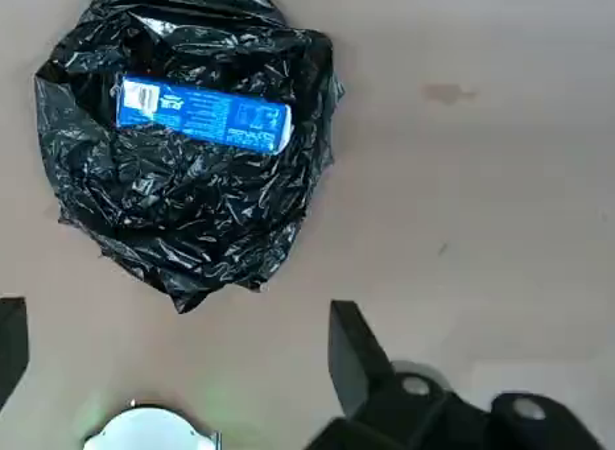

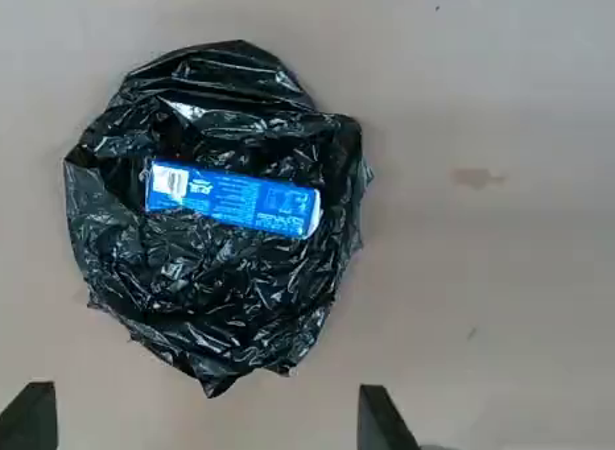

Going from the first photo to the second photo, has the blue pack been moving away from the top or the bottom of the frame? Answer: The top
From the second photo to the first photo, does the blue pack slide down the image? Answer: No
